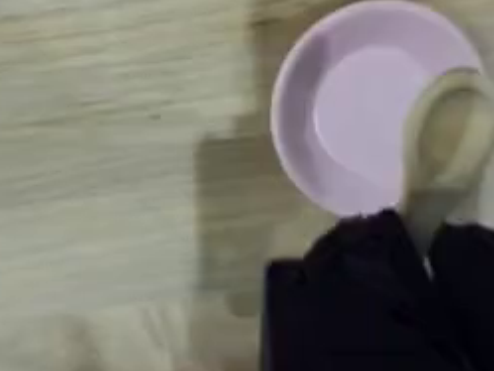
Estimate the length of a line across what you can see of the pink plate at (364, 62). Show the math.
Physical span ~ 7.7 cm
Edges: (303, 193), (419, 4)
Apparent span = sqrt((419 - 303)**2 + (193 - 4)**2) = 222 px
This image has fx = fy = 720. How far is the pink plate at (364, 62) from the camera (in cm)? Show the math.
Depth = focal length * physical span / apparent span = 720 * 7.7 / 222 = 25.0 cm
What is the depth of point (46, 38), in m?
0.248
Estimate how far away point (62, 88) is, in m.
0.252
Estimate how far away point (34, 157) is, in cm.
25.7
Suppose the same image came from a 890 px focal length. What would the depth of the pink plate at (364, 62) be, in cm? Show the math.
Depth = focal length * physical span / apparent span = 890 * 7.7 / 222 = 30.9 cm
